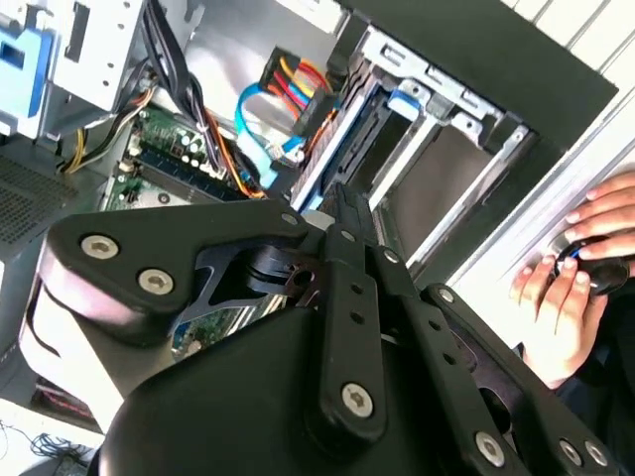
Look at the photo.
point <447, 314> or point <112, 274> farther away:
Point <447, 314>.
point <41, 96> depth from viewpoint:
8.2 in.
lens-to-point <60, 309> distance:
2.7 in.
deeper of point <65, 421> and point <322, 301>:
Point <65, 421>.
